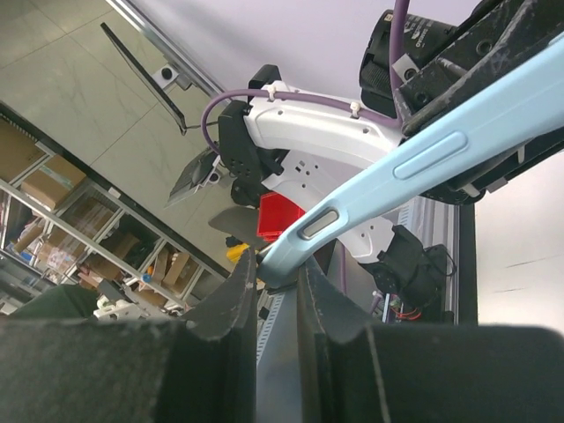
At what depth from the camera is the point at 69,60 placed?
2600 millimetres

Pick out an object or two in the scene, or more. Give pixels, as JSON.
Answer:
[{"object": "case", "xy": [423, 158]}]

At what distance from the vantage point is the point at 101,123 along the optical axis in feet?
8.588

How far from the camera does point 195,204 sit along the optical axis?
9.539 ft

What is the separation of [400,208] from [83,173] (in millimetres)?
2388

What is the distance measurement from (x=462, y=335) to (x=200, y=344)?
1.15 inches

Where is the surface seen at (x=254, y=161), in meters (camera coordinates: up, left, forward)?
(0.064, 0.034, 0.407)

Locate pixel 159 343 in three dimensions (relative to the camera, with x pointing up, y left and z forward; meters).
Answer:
(-0.012, 0.012, 0.033)

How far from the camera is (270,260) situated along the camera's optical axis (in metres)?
0.122

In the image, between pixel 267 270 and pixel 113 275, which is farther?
pixel 113 275

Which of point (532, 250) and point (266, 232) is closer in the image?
point (532, 250)

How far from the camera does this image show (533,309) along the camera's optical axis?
0.433 m

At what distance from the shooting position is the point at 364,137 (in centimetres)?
30.0

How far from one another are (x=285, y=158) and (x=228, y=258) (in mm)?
2610

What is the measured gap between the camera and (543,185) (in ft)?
1.782

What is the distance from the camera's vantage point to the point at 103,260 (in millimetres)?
2633

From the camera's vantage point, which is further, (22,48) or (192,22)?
(22,48)

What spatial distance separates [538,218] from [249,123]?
1.494 feet
